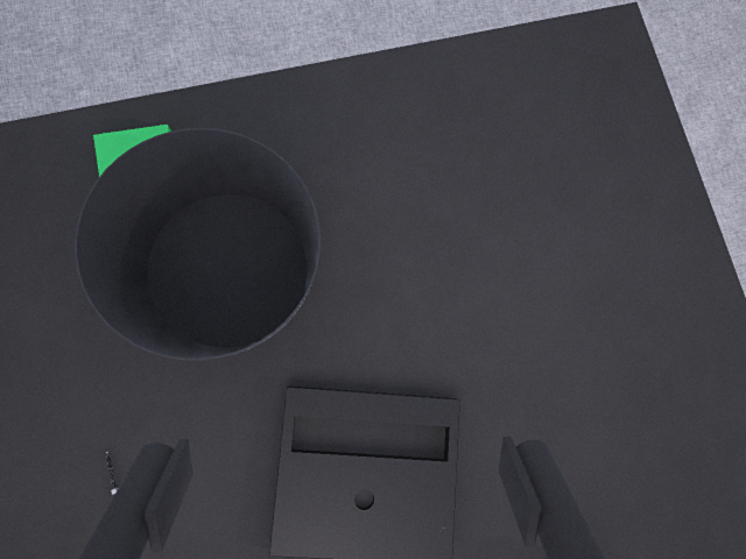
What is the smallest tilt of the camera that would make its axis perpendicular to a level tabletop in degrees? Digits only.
11
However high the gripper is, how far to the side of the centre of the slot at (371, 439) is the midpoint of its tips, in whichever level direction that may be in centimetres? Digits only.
4
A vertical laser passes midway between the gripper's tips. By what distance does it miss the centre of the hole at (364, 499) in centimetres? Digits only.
7
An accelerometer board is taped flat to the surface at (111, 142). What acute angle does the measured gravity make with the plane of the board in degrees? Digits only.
90
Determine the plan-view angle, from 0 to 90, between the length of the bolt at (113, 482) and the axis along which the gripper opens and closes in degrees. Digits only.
75
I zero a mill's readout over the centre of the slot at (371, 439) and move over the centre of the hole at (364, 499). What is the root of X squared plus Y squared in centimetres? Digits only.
4
